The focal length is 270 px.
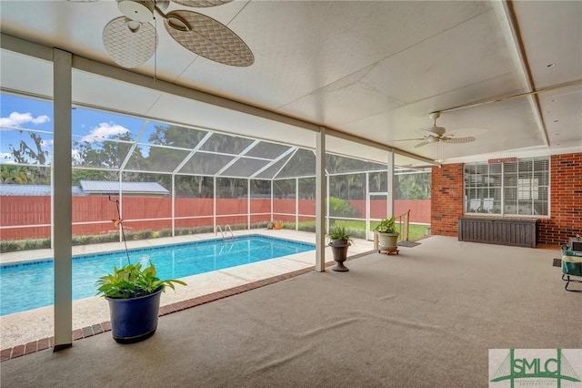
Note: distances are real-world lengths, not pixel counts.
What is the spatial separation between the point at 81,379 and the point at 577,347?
4115 millimetres

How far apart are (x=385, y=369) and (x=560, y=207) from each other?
27.4 ft

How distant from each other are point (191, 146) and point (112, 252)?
367 centimetres

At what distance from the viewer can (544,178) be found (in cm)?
764

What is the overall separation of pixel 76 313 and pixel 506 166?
10.7m

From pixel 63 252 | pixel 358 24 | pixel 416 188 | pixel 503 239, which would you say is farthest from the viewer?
pixel 416 188

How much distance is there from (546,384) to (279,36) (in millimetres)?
3346

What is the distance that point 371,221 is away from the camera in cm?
1023

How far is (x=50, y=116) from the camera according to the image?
21.1 ft

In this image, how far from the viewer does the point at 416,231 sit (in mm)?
10797

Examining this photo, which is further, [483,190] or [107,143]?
[483,190]

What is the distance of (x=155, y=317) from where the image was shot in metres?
2.73

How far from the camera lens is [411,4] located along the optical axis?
1851mm

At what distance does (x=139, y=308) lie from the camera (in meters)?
2.59

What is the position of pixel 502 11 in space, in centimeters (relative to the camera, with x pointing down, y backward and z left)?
(-129, -193, -150)

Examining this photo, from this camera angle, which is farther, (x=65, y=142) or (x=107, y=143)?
(x=107, y=143)

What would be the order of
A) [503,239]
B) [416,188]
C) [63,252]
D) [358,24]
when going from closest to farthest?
[358,24] < [63,252] < [503,239] < [416,188]

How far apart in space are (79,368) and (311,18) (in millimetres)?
3244

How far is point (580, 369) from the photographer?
6.96 ft

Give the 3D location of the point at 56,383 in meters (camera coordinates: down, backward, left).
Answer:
(1.38, -1.99, 1.71)

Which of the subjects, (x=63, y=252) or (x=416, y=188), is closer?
(x=63, y=252)

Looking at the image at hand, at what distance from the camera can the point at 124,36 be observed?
5.32ft

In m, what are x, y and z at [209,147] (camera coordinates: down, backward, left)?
(-1.45, -8.43, 2.52)
